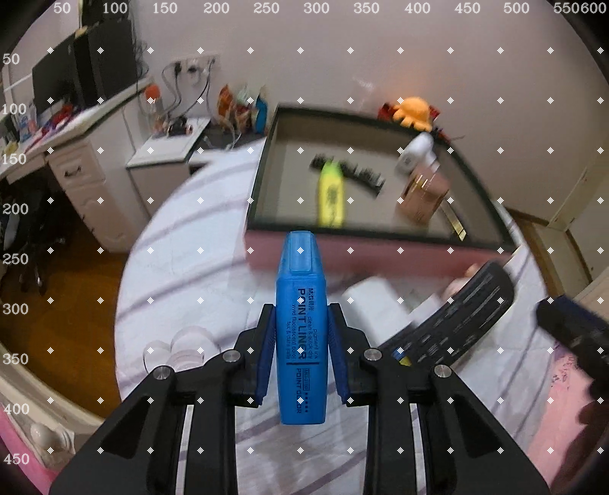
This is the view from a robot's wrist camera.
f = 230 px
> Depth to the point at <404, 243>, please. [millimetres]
Approx. 172 millimeters
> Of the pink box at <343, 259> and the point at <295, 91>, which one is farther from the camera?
The point at <295, 91>
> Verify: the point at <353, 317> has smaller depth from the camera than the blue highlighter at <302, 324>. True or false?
False
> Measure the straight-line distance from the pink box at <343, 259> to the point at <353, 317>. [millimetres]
Approx. 48 millimeters
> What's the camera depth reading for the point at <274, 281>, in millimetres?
Approx. 197 millimeters
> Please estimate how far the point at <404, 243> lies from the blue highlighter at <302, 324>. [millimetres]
Approx. 110 millimeters
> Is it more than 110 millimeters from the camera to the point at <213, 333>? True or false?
True
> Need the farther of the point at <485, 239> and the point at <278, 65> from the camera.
The point at <278, 65>
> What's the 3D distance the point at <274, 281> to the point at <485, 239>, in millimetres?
Approx. 264 millimeters
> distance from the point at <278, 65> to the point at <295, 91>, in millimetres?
Approx. 148 millimeters
